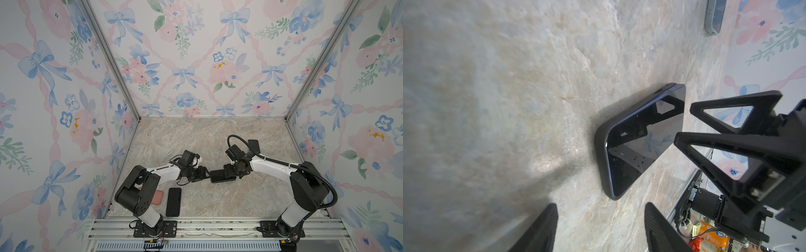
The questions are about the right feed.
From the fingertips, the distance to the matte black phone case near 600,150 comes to 1.5 inches.
